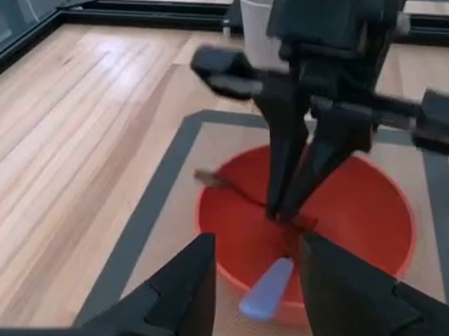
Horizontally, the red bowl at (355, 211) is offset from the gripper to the right.
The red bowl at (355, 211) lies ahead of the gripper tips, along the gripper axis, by 20.4 cm.
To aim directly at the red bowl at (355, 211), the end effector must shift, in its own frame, down.
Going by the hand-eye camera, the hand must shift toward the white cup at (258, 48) up.
